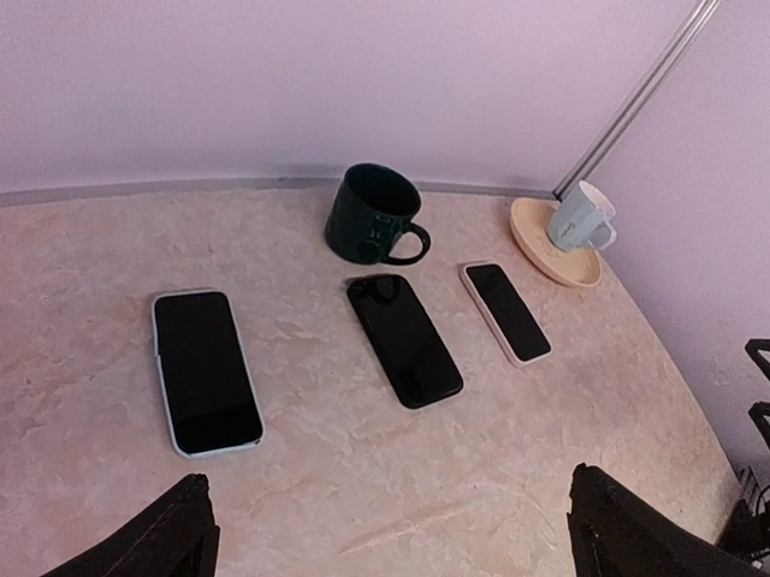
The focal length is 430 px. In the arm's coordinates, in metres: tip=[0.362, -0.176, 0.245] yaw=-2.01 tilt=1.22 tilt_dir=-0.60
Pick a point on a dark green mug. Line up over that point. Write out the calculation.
Dark green mug: pixel (367, 233)
Going straight down, the gripper lands at: (262, 561)
Offset right in the picture ≈ 0.057 m
Offset up in the picture ≈ 0.315 m
Picture right, in the arm's axes = (cos(yaw), sin(yaw)) = (cos(-2.01), sin(-2.01)) = (-0.425, -0.905)
Picture up, in the arm's axes = (-sin(yaw), cos(yaw)) = (0.905, -0.425)
Move = offset right × picture right + offset up × picture up = 0.057 × (-0.425, -0.905) + 0.315 × (0.905, -0.425) = (0.261, -0.185) m
Target = tip + move = (0.362, -0.176) + (0.261, -0.185) = (0.623, -0.361) m
Distance to move = √(0.261² + (-0.185)²) = 0.320 m
Lined up already (within 0.02 m)? 0.320 ≥ 0.02, so no
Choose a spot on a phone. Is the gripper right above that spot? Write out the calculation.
Phone: pixel (415, 360)
Going straight down, the gripper lands at: (262, 561)
Offset right in the picture ≈ 0.127 m
Offset up in the picture ≈ 0.203 m
Picture right, in the arm's axes = (cos(yaw), sin(yaw)) = (cos(-2.01), sin(-2.01)) = (-0.425, -0.905)
Picture up, in the arm's axes = (-sin(yaw), cos(yaw)) = (0.905, -0.425)
Move = offset right × picture right + offset up × picture up = 0.127 × (-0.425, -0.905) + 0.203 × (0.905, -0.425) = (0.130, -0.201) m
Target = tip + move = (0.362, -0.176) + (0.130, -0.201) = (0.492, -0.377) m
Distance to move = √(0.130² + (-0.201)²) = 0.239 m
Lined up (within 0.02 m)? 0.239 ≥ 0.02, so no
